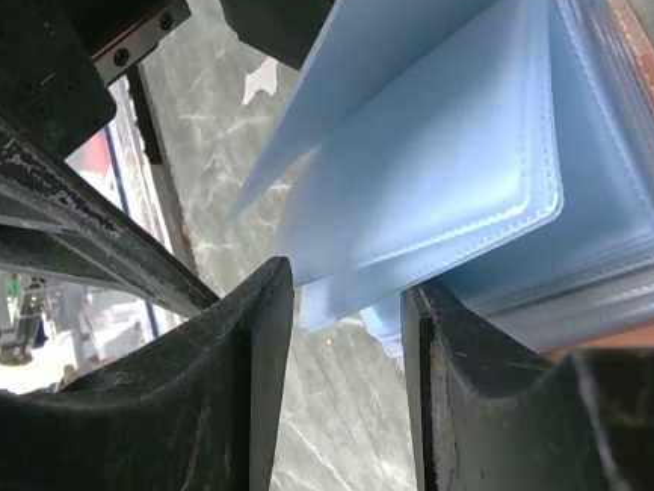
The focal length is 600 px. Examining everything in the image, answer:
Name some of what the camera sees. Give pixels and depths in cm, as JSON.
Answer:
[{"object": "stacked pockets", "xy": [629, 231], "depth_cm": 11.0}]

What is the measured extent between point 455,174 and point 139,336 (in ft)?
1.268

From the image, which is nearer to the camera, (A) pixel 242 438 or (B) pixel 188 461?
(B) pixel 188 461

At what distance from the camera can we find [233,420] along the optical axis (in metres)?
0.094

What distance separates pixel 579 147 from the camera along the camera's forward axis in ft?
0.362

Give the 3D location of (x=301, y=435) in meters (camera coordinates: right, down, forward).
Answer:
(-0.010, 0.080, 0.261)

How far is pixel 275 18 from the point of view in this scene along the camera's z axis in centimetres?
17.6

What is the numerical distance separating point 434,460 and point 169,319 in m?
0.314

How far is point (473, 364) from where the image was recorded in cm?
7.9

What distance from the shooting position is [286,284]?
0.488 feet

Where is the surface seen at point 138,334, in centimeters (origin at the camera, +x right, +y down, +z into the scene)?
(-14.0, 6.5, 46.0)

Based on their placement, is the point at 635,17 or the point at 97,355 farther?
the point at 97,355

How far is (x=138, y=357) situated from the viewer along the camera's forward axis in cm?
9.1

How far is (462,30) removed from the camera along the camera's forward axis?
0.394ft

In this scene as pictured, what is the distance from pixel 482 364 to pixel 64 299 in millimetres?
746

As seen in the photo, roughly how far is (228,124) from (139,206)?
157mm

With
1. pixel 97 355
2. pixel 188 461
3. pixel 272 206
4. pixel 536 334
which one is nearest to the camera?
pixel 188 461

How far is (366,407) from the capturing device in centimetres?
21.6
